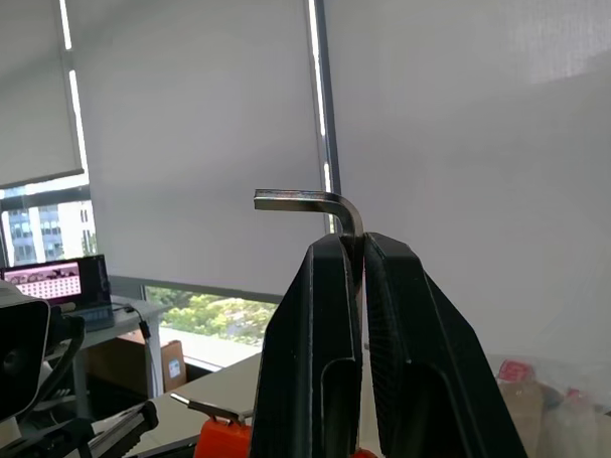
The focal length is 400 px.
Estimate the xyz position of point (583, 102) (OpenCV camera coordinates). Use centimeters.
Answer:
(40.7, -18.6, 58.2)

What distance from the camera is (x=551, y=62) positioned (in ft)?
1.967

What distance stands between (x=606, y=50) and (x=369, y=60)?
38.5 cm

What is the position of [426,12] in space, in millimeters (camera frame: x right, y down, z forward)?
(215, -385, 705)

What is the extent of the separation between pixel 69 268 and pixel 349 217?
4.557 ft

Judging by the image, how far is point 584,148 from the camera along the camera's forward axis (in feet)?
1.959

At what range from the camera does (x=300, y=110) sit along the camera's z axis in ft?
2.991

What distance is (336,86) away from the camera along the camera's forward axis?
84.5cm

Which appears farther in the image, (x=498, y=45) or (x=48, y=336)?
(x=498, y=45)

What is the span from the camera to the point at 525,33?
24.15 inches

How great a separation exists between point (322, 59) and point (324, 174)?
0.805 ft

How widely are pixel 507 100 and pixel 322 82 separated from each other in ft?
1.236

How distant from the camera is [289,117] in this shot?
3.059 ft

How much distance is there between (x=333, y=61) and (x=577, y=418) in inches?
28.70

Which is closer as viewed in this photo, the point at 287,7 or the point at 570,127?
the point at 570,127

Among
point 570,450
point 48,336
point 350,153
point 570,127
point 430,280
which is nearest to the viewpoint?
point 430,280

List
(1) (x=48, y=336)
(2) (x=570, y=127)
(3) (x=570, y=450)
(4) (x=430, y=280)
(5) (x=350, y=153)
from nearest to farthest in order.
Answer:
1. (4) (x=430, y=280)
2. (1) (x=48, y=336)
3. (3) (x=570, y=450)
4. (2) (x=570, y=127)
5. (5) (x=350, y=153)

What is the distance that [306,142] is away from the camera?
0.916m

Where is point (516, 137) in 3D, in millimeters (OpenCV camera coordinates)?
(347, -150, 653)

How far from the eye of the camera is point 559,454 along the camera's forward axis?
0.365m

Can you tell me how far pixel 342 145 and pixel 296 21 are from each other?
300mm

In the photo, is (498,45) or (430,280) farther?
(498,45)

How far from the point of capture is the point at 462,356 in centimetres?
6.2
